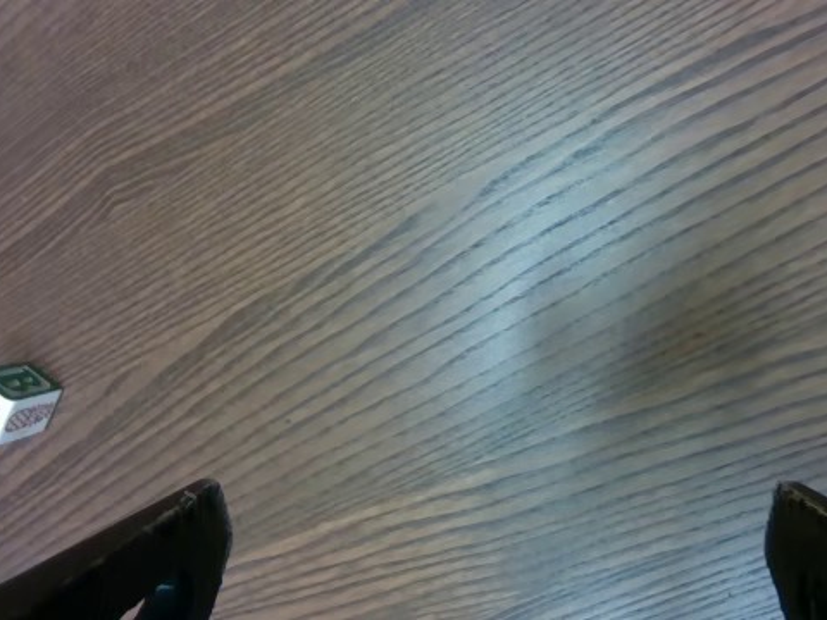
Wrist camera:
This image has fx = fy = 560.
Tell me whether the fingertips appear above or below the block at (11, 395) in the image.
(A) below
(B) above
A
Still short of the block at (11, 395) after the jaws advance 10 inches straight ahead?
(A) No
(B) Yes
A
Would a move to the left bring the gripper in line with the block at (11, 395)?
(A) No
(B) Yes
B
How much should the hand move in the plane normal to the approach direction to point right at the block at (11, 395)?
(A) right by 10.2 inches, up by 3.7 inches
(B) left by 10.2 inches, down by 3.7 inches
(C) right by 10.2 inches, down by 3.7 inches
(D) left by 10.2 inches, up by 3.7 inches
B
